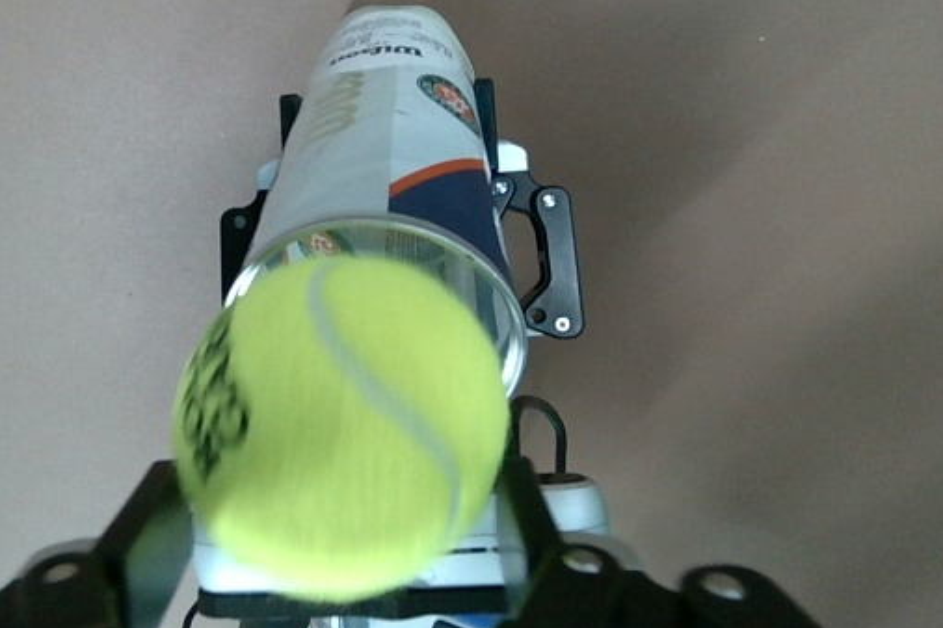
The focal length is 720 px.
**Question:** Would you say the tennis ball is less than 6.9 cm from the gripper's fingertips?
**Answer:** Yep.

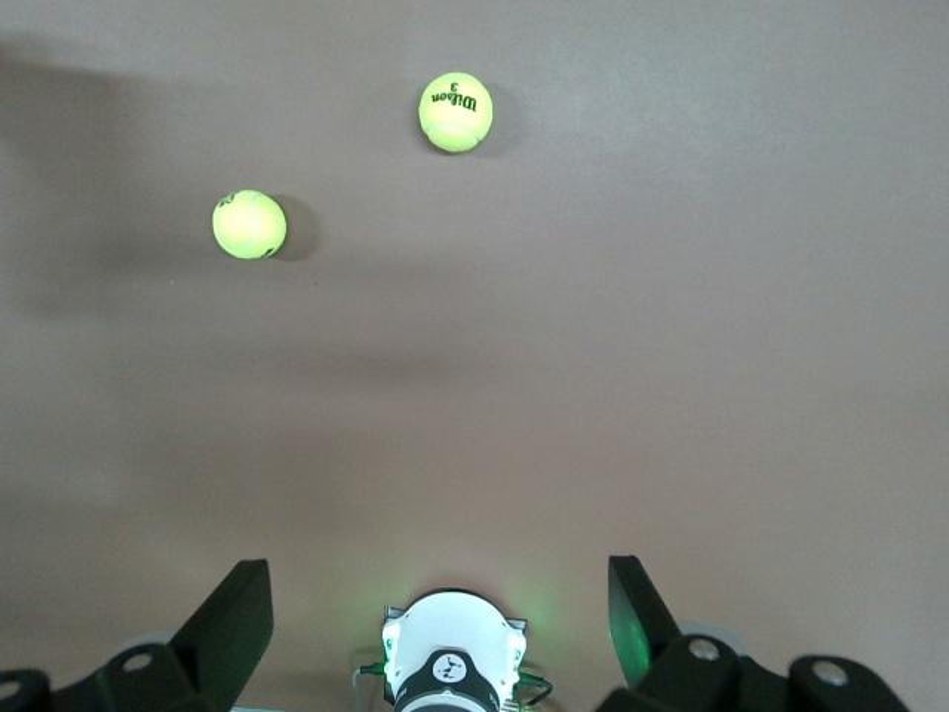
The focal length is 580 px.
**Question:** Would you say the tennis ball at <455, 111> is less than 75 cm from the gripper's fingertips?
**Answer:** Yep.

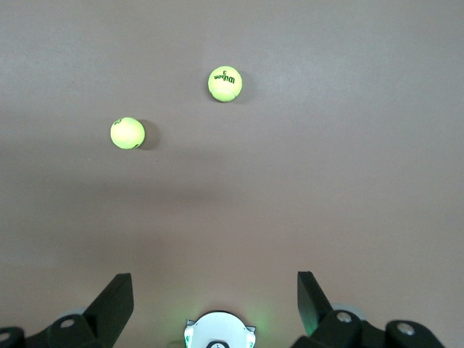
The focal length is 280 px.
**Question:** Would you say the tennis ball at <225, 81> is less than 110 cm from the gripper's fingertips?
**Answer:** Yep.

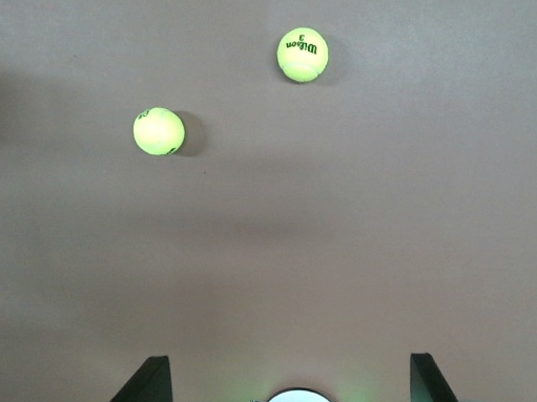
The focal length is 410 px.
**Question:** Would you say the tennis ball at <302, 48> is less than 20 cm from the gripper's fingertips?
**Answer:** Nope.

